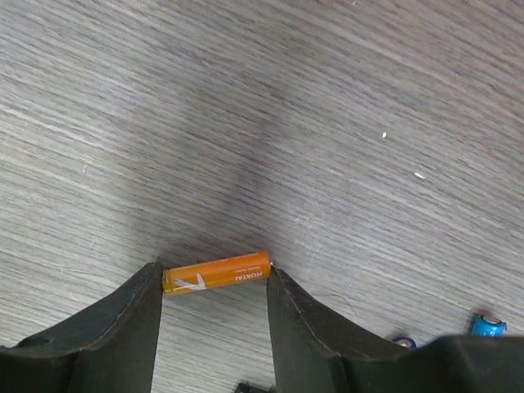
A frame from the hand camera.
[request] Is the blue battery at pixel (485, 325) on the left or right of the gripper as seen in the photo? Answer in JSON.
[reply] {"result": "right"}
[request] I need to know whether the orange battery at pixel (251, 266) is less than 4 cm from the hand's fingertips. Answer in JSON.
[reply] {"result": true}
